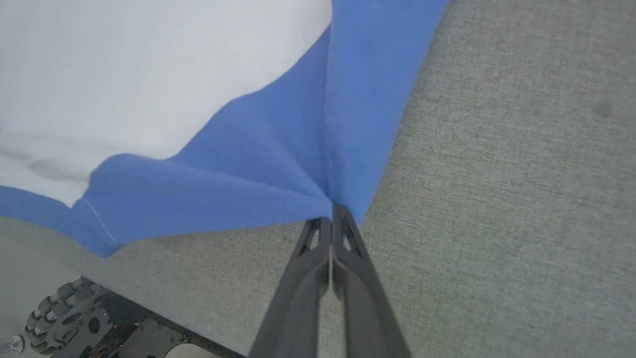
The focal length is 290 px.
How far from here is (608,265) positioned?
10.3cm

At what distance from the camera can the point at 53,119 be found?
20.3cm

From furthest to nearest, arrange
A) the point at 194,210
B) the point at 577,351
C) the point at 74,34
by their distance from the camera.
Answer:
1. the point at 74,34
2. the point at 194,210
3. the point at 577,351

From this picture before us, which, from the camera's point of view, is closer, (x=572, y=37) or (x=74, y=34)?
(x=572, y=37)

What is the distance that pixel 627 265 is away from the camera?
0.102 m

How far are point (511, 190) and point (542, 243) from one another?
0.023m

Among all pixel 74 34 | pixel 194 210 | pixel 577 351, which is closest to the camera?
pixel 577 351

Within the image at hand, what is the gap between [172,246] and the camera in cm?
17.4

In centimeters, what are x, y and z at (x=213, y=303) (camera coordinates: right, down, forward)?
(-5.8, 7.0, 16.0)

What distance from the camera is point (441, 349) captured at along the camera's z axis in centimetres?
11.6

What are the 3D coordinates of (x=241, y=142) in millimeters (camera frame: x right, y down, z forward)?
(-38, -18, 144)

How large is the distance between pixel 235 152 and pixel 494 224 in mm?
120

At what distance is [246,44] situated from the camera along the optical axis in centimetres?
15.9

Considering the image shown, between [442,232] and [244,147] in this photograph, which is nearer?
[442,232]

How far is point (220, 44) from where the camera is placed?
0.549 ft

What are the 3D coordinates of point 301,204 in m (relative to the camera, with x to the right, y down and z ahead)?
(-0.007, 0.011, 0.120)

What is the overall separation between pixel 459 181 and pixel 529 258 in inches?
1.55

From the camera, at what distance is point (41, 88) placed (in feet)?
0.695

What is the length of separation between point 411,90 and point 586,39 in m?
0.072

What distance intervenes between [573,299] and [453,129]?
79mm

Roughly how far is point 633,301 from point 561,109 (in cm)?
7.6

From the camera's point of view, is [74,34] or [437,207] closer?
[437,207]

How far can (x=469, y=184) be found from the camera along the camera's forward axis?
0.121 meters
